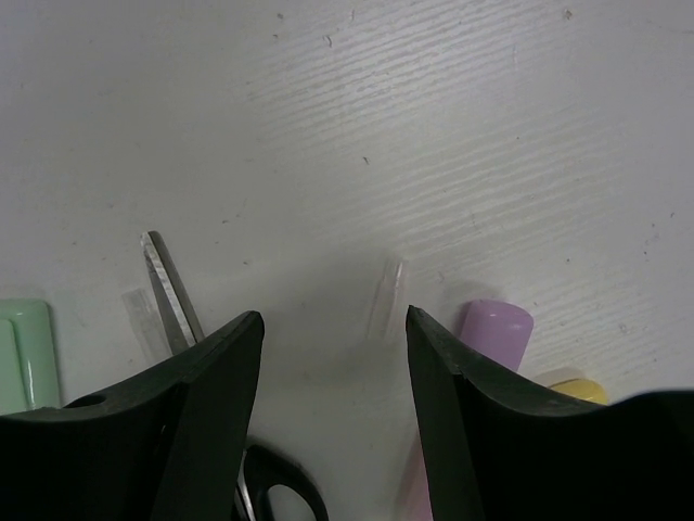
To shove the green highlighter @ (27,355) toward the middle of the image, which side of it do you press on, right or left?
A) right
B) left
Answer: B
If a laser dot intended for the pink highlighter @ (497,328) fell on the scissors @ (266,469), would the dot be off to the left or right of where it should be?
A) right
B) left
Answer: B
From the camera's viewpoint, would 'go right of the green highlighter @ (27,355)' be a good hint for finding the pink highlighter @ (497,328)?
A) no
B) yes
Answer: B
